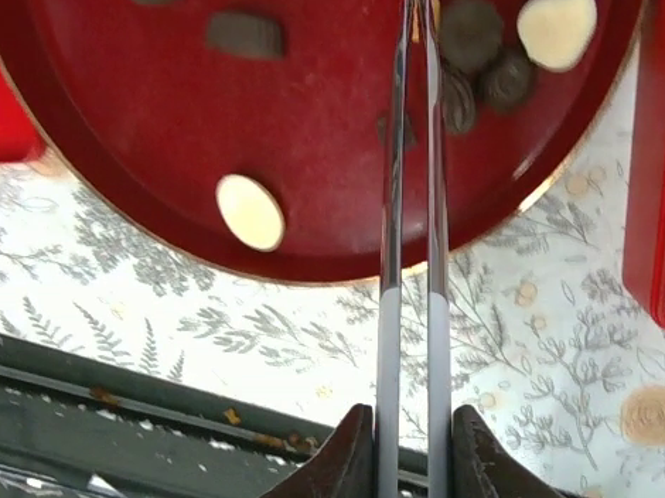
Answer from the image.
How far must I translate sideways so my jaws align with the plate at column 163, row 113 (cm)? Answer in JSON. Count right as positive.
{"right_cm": -12.8}
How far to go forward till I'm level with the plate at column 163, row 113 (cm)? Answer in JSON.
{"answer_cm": 20.3}
